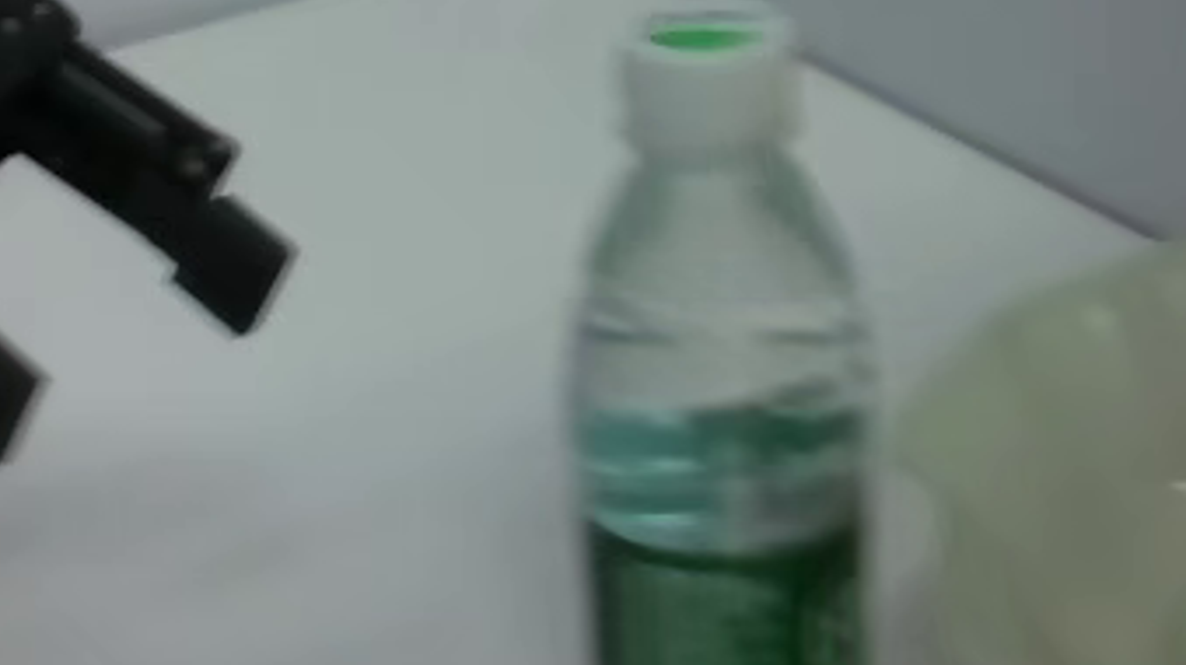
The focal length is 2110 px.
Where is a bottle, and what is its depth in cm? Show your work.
Pixel: (722, 369)
Opposite edges: (575, 434), (869, 434)
Size in pixels = 869 − 575 = 294 px
True size ≈ 5.6 cm
Depth = focal length × true size ÷ size in pixels = 2110 × 5.6 ÷ 294 = 40.2 cm
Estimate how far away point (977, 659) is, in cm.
41.5
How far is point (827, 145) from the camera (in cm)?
74.7
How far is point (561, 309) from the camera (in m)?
0.65
